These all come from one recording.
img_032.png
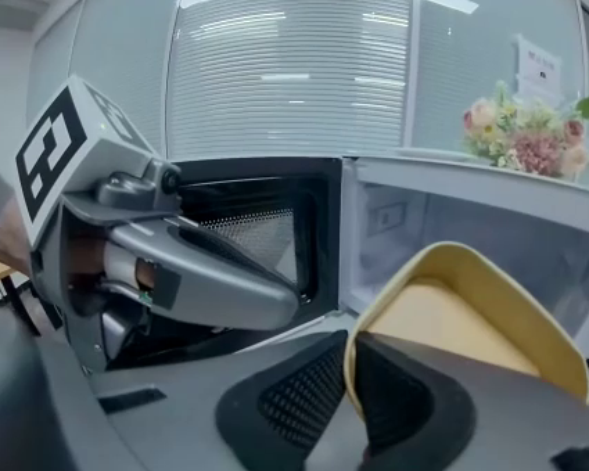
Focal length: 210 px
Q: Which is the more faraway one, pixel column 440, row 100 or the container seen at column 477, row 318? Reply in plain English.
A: From the camera's viewpoint, the farther of pixel column 440, row 100 and the container seen at column 477, row 318 is pixel column 440, row 100.
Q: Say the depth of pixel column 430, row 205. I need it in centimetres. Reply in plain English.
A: Pixel column 430, row 205 appears at a camera distance of 40.7 cm.
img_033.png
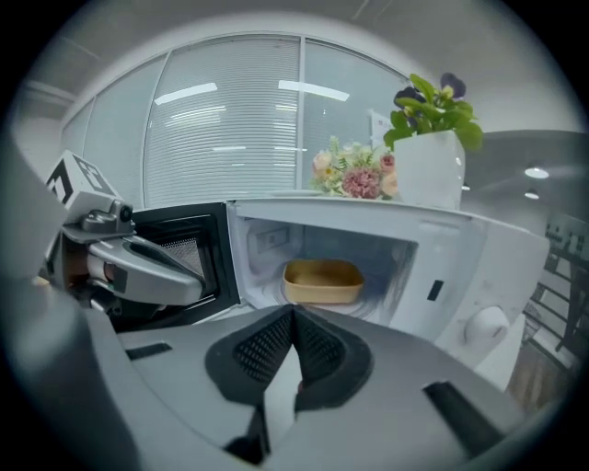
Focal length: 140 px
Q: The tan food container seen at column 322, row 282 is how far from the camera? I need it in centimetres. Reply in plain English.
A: The tan food container seen at column 322, row 282 lies at roughly 32.6 cm from the camera.
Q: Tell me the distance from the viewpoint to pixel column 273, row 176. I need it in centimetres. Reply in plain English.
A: Looking through the camera, pixel column 273, row 176 is about 79.3 cm away.
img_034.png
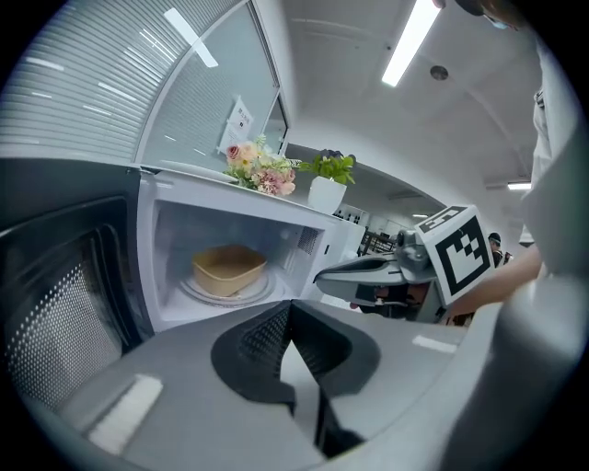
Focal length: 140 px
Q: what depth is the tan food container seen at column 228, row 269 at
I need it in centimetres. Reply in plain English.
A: Looking through the camera, the tan food container seen at column 228, row 269 is about 31.3 cm away.
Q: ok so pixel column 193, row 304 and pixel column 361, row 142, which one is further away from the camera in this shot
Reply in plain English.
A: Of pixel column 193, row 304 and pixel column 361, row 142, the one farther from the camera is pixel column 361, row 142.
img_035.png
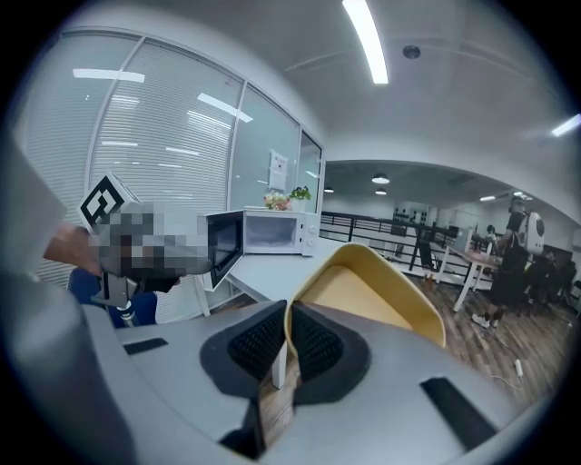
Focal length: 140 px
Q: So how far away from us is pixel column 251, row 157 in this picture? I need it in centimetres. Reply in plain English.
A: Along the camera's viewing axis, pixel column 251, row 157 is 130.3 cm out.
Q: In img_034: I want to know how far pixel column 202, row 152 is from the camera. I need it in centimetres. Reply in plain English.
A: The scene depth at pixel column 202, row 152 is 71.8 cm.
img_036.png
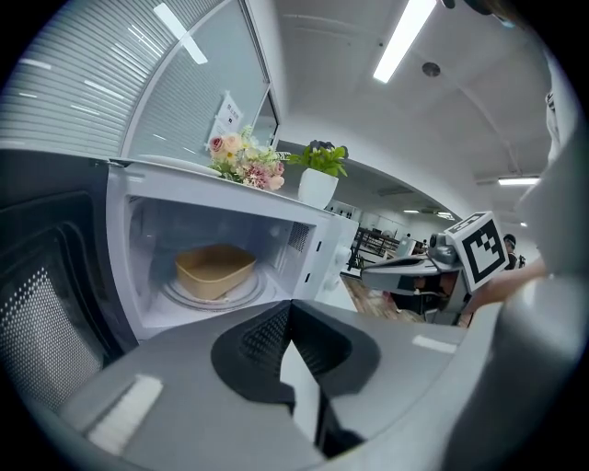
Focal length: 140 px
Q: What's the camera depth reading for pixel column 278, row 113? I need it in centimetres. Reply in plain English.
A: From the viewpoint of this photo, pixel column 278, row 113 is 177.0 cm away.
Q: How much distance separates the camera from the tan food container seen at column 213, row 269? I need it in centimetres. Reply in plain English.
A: The distance between the lens and the tan food container seen at column 213, row 269 is 28.9 cm.
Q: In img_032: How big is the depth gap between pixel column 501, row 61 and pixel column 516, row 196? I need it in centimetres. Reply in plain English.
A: Depth-wise, pixel column 501, row 61 exceeds pixel column 516, row 196 by 33.3 cm.
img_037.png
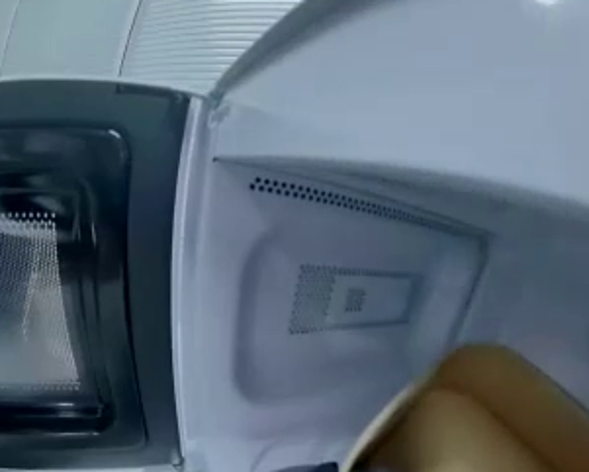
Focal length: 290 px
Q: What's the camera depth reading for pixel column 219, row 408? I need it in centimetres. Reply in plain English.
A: Pixel column 219, row 408 has a depth from the camera of 16.8 cm.
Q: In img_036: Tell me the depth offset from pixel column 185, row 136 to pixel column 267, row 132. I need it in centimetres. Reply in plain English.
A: The distance from the camera to pixel column 267, row 132 minus the distance to pixel column 185, row 136 comes out to 126.5 cm.
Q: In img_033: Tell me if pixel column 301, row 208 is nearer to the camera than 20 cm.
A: Yes
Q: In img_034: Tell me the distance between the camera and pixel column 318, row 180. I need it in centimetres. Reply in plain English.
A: Pixel column 318, row 180 is at a depth of 27.5 cm.
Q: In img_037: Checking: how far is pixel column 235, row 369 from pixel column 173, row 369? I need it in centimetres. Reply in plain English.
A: Between pixel column 235, row 369 and pixel column 173, row 369, the distance is 3.8 cm.
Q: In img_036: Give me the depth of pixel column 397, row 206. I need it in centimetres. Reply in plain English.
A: Pixel column 397, row 206 appears at a camera distance of 351.9 cm.
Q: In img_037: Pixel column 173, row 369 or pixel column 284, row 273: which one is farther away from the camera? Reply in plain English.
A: Between pixel column 284, row 273 and pixel column 173, row 369, the one that lies farther from the camera is pixel column 284, row 273.
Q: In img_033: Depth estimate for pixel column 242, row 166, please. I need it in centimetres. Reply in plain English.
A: The depth of pixel column 242, row 166 is 75.3 cm.
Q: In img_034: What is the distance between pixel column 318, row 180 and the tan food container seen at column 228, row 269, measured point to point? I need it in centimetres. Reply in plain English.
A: The distance from pixel column 318, row 180 to the tan food container seen at column 228, row 269 is 28.9 cm.
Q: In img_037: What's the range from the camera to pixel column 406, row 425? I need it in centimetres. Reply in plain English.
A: Judging by eye, pixel column 406, row 425 is 11.0 cm from the camera.
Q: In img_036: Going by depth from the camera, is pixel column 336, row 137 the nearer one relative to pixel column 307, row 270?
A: No
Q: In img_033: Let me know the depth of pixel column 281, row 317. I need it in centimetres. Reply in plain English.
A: Looking through the camera, pixel column 281, row 317 is about 9.0 cm away.
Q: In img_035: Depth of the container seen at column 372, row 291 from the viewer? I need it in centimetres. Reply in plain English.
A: Measured from the camera, the container seen at column 372, row 291 is 14.2 cm away.
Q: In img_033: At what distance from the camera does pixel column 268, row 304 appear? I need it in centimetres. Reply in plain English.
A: In camera coordinates, pixel column 268, row 304 has a depth of 26.3 cm.
